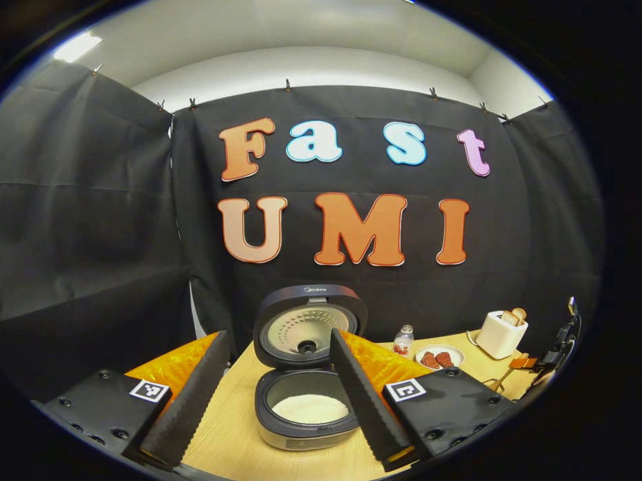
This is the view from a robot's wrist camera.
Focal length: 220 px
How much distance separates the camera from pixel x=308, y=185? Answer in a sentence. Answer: The distance from the camera to pixel x=308, y=185 is 78.5 centimetres.
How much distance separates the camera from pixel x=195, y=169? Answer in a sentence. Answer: The distance from the camera to pixel x=195, y=169 is 79.7 centimetres.
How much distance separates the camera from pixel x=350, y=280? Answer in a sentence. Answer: The distance from the camera to pixel x=350, y=280 is 80.6 centimetres.
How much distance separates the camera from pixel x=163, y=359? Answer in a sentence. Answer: The distance from the camera to pixel x=163, y=359 is 8.3 centimetres.
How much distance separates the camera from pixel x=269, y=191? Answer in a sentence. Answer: The distance from the camera to pixel x=269, y=191 is 78.9 centimetres.
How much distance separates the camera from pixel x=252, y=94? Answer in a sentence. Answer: The distance from the camera to pixel x=252, y=94 is 76.2 centimetres.
